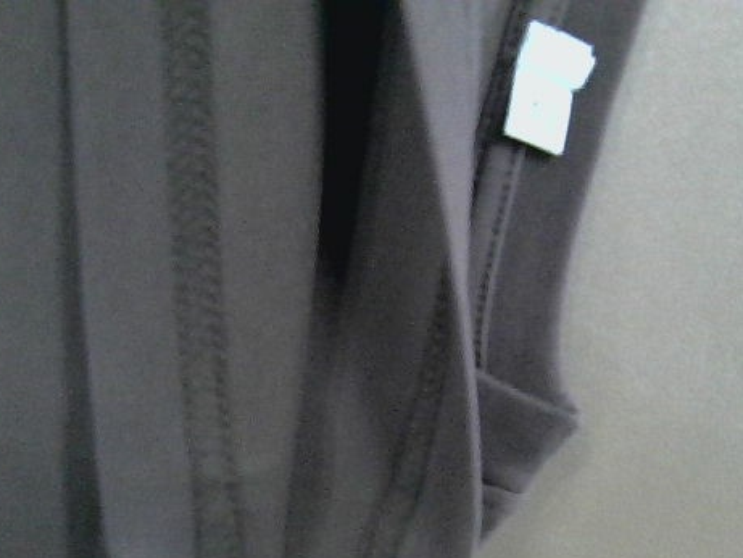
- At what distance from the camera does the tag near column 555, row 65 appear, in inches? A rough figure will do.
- The depth is 5 inches.
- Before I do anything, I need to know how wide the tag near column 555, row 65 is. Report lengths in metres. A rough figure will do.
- I'd put it at 0.01 metres.
